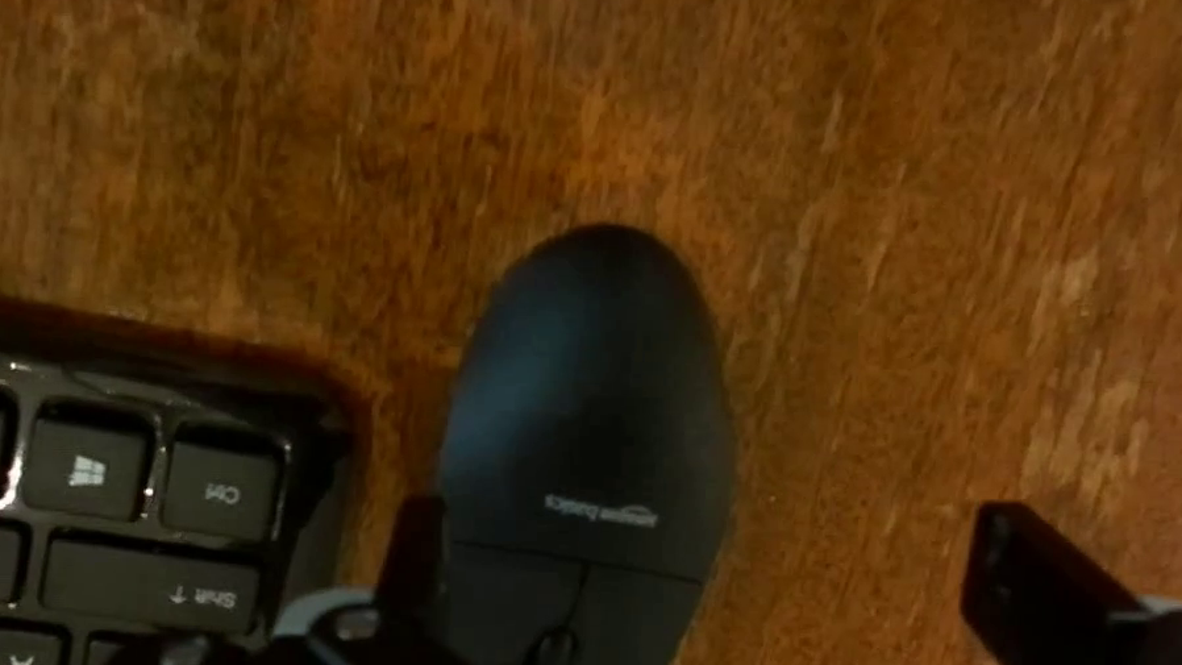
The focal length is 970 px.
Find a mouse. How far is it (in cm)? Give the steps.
Position in the image: (583, 473)
Edge pixels: (444, 439), (732, 497)
Apparent span = √((732 − 444)² + (497 − 439)²) = 294 px
Real span ≈ 5.9 cm
Depth = focal length × real span ÷ apparent span = 970 × 5.9 ÷ 294 = 19.5 cm
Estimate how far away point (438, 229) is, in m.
0.190
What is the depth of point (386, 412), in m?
0.198
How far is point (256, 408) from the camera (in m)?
0.181
